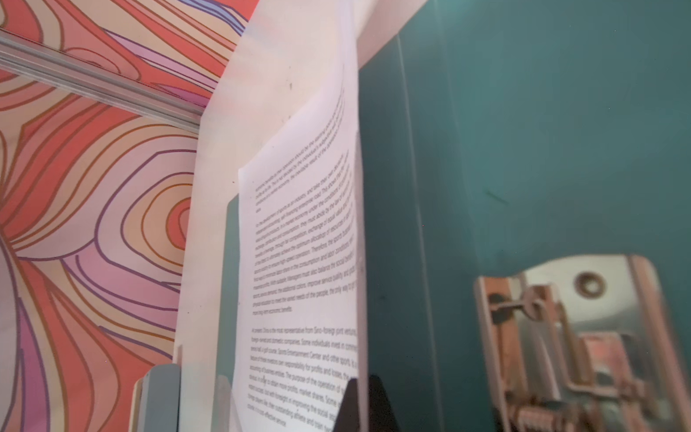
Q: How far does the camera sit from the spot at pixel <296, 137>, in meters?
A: I'd say 0.198 m.
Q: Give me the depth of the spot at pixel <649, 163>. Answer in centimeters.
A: The spot at pixel <649, 163> sits about 5.9 cm away.
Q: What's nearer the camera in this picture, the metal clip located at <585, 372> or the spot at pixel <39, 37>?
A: That's the metal clip located at <585, 372>.
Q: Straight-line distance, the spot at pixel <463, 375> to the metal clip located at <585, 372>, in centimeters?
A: Close to 3.2 cm.
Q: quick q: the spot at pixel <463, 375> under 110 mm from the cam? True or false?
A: True.
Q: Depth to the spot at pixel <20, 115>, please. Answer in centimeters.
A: Roughly 44.4 cm.
